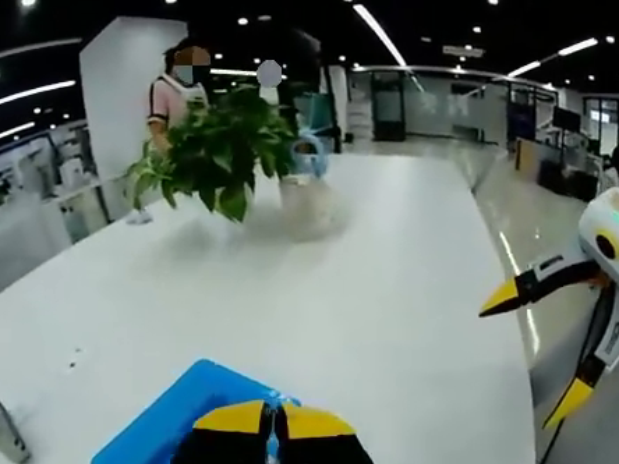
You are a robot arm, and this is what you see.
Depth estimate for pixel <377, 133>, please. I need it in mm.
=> 5754 millimetres
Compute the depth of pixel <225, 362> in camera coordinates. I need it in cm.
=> 32.4 centimetres
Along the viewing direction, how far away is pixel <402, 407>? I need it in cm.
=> 25.4 centimetres
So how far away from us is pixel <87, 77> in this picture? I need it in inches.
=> 95.1 inches
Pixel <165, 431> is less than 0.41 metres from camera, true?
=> yes
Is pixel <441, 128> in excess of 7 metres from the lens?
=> no
